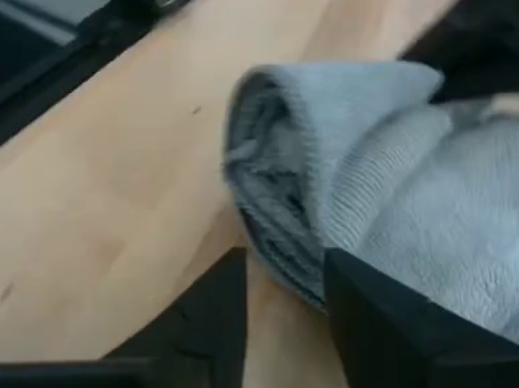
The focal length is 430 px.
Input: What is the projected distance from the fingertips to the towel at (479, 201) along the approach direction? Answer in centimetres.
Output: 3.5 cm in the pointing direction.
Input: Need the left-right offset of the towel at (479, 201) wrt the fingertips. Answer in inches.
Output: Should be 2.4 in to the right.
